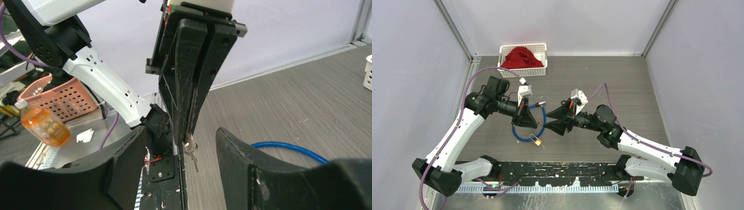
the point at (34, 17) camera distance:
30.8cm
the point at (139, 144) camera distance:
12.7cm
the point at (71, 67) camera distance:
37.1cm
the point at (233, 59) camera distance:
73.9cm
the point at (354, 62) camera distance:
58.6cm
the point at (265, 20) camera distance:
65.2cm
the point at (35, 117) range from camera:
64.1cm
